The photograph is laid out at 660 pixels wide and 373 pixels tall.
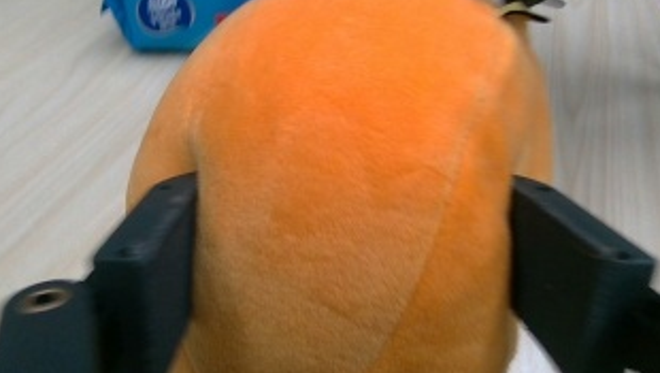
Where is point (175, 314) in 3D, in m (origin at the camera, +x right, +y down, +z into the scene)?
(-0.025, 0.021, 0.074)

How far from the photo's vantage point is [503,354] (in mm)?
88

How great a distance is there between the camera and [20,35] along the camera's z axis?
0.316 m

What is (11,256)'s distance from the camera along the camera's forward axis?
18.8cm

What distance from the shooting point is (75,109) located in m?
0.258

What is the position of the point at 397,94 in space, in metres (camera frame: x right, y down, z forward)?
(0.011, -0.015, 0.078)

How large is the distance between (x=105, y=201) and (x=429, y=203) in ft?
0.594

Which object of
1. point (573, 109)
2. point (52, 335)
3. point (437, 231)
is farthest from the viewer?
point (573, 109)

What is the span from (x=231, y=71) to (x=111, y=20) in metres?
0.301

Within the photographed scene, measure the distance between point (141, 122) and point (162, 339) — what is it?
20.5cm

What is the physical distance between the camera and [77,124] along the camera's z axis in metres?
0.248

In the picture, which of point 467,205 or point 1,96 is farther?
point 1,96

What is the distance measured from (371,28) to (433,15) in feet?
0.070

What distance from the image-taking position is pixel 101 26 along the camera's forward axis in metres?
0.325

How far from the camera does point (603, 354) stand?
2.81 inches

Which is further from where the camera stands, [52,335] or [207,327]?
[207,327]

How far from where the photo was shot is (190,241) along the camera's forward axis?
0.080 meters

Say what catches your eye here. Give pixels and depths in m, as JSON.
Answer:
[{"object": "round plush orange toy", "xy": [345, 195], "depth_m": 0.075}]
